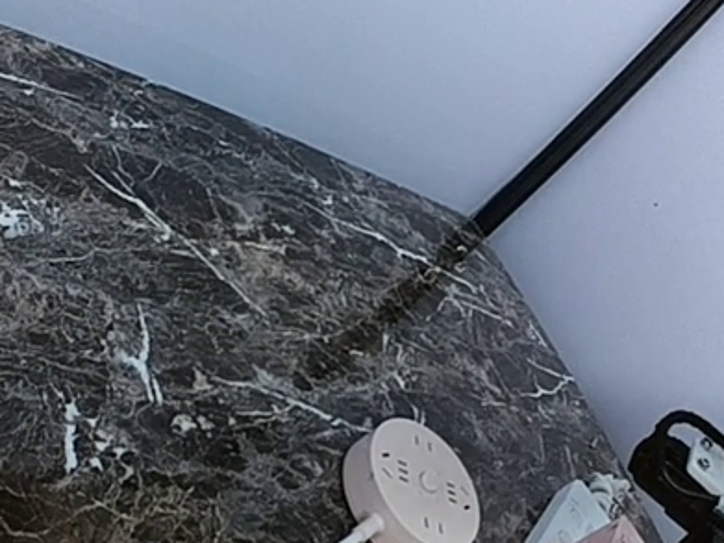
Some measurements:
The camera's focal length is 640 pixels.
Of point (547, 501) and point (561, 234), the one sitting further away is point (561, 234).
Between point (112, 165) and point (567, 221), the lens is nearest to point (112, 165).
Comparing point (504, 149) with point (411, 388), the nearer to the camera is point (411, 388).
